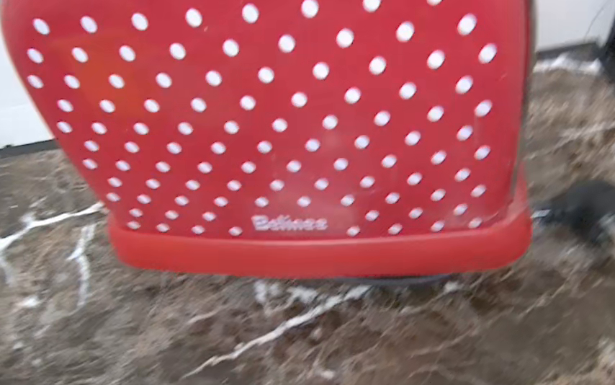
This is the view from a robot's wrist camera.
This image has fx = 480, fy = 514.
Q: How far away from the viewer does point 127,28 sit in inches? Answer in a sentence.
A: It's roughly 8.7 inches from the lens.
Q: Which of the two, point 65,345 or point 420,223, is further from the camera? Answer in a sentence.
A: Point 65,345 is the farther one.
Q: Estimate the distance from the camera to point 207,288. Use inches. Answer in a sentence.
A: I'd estimate 13.0 inches.
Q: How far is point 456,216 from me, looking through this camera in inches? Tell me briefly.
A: About 10.2 inches from the camera.
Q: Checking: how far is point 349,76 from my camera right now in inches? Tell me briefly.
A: Depth: 8.4 inches.
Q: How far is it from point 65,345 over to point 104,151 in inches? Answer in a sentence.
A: It's about 5.2 inches.
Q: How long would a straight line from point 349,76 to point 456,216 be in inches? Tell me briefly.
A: Approximately 3.8 inches.
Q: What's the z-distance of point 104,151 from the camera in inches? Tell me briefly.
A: Approximately 10.7 inches.
